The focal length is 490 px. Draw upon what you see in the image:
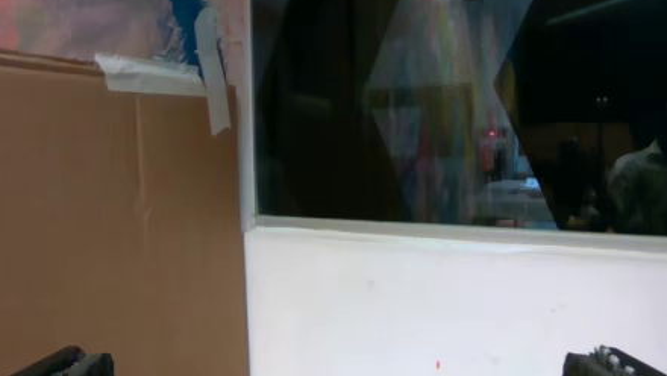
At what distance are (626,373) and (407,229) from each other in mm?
698

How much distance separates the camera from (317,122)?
843 millimetres

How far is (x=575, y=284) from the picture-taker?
25.73 inches

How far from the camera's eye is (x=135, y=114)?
2.213 ft

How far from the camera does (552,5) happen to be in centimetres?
67.8

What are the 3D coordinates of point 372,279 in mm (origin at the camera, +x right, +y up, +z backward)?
(62, -146, -780)

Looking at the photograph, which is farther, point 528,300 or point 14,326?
point 528,300

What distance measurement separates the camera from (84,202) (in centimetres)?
60.3

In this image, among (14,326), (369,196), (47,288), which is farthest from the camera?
(369,196)

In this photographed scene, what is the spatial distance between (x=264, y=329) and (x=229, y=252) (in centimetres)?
15.7

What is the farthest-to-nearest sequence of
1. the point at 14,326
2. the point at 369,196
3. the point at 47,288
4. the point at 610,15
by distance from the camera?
1. the point at 369,196
2. the point at 610,15
3. the point at 47,288
4. the point at 14,326

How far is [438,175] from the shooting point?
76.0 centimetres

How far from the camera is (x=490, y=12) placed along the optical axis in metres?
0.714

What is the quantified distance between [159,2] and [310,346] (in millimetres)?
590

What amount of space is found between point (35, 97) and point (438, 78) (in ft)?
1.754

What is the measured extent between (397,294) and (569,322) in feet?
0.805

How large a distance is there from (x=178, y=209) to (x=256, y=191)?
0.179 metres

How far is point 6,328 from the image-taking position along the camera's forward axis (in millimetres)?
521

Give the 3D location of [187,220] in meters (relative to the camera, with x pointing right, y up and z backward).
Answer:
(-0.222, -0.050, -0.753)

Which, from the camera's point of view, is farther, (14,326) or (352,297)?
(352,297)

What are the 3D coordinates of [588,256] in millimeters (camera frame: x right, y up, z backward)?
(341, -92, -646)

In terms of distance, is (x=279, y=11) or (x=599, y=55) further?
(x=279, y=11)

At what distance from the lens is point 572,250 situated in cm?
65.5
